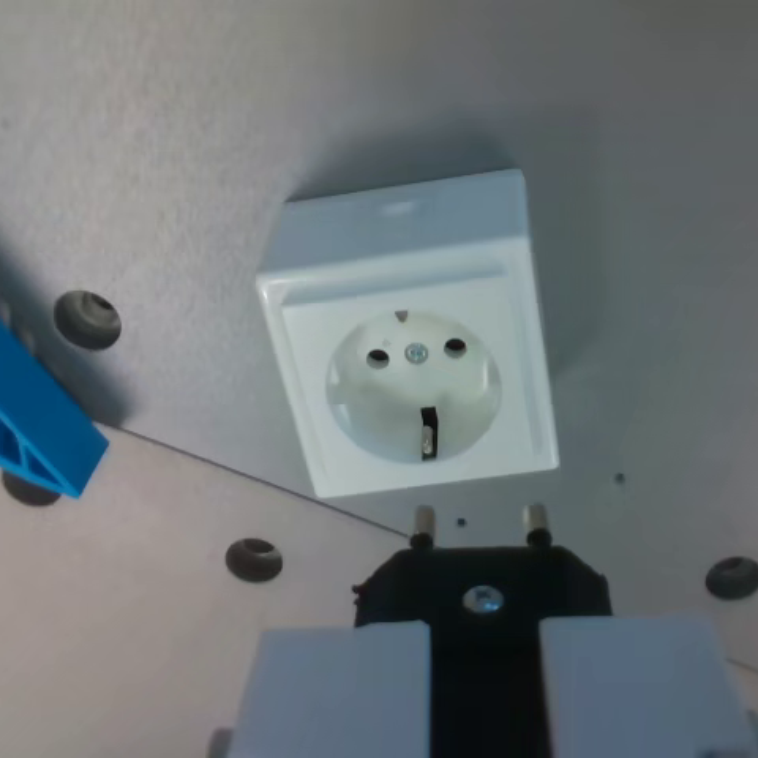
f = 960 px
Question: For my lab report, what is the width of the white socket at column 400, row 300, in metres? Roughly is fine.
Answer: 0.06 m

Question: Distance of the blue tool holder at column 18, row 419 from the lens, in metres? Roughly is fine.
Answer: 0.25 m

